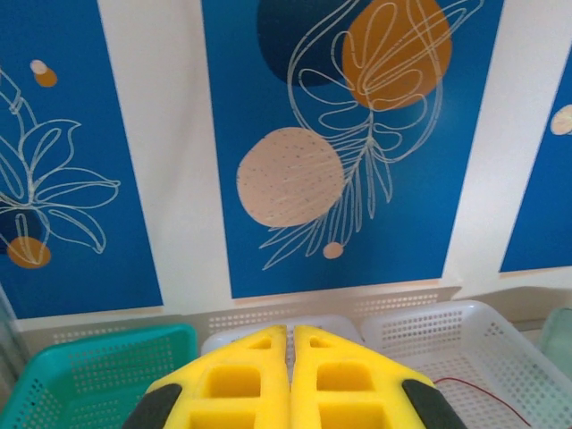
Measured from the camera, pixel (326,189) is 0.58 m away.
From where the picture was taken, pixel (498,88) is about 0.54 m away.
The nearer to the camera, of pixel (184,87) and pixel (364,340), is pixel (184,87).
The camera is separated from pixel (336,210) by 0.60 m.
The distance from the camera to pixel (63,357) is 0.58 m.
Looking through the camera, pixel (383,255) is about 0.65 m away.
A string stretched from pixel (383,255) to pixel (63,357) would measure 0.58 m.
